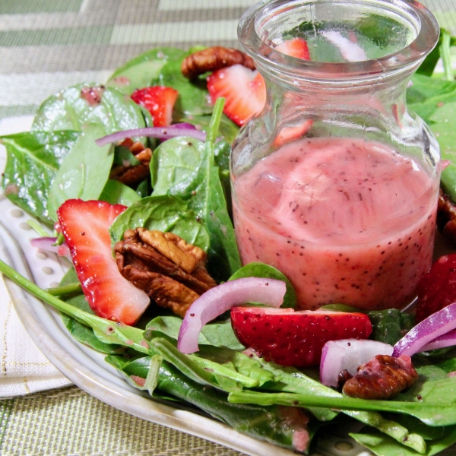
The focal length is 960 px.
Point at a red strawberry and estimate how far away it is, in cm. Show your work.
Position in the image: (295, 331)
Edge pixels: (234, 331), (371, 331)
Apparent size = 371 - 234 = 137 px
Real size: about 3.4 cm
Distance = focal length * real size / apparent size = 960 * 3.4 / 137 = 23.8 cm
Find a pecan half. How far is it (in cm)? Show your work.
Position in the image: (163, 267)
Edge pixels: (121, 241), (204, 292)
Apparent size = sqrt((204 - 121)^2 + (292 - 241)^2) = 97 px
Real size: about 2.6 cm
Distance = focal length * real size / apparent size = 960 * 2.6 / 97 = 25.7 cm
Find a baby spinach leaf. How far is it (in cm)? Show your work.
Position in the image: (87, 113)
Edge pixels: (36, 112), (140, 111)
Apparent size = sqrt((140 - 36)^2 + (112 - 111)^2) = 104 px
Real size: about 3.4 cm
Distance = focal length * real size / apparent size = 960 * 3.4 / 104 = 31.4 cm
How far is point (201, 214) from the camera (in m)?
0.282
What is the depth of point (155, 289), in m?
0.260
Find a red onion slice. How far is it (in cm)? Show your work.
Position in the image: (152, 133)
Edge pixels: (95, 141), (204, 131)
Apparent size = sqrt((204 - 95)^2 + (141 - 131)^2) = 109 px
Real size: about 3.5 cm
Distance = focal length * real size / apparent size = 960 * 3.5 / 109 = 30.8 cm
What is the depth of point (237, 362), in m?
0.241
